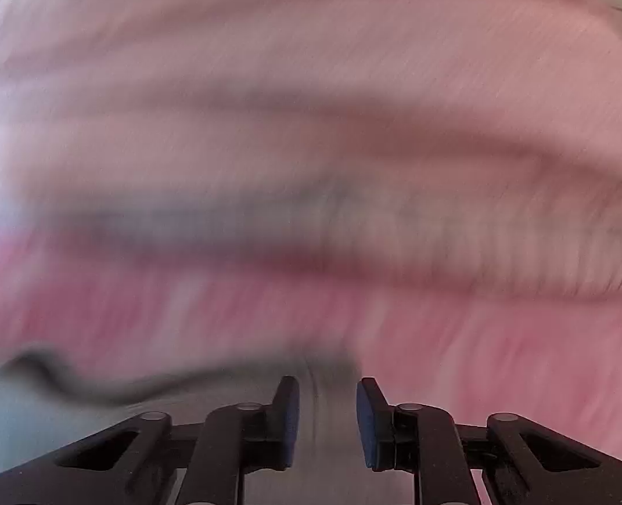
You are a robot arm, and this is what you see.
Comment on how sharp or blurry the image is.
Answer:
The fabrics are smeared by motion blur, while the gripper looks fairly sharp.
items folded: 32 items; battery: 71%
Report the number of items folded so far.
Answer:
So far, 32 items have been folded.
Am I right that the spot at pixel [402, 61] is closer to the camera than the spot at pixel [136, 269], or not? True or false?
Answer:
True
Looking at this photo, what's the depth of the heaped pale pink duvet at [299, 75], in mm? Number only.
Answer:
255
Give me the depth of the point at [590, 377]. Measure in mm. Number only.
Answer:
222
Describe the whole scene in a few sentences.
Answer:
A dark two-fingered gripper reaches in from the bottom edge, with its jaws apart. Behind its left side is a piece of greyish fabric, lying on a brighter pink surface with paler streaks. A folded, pale pink cloth with a ribbed-looking edge fills the upper part of the view.
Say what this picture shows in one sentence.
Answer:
A black gripper with open jaws is held over grey and pink fabrics, with a rumpled pale pink cloth behind.
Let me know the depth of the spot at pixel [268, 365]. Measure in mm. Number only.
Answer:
252
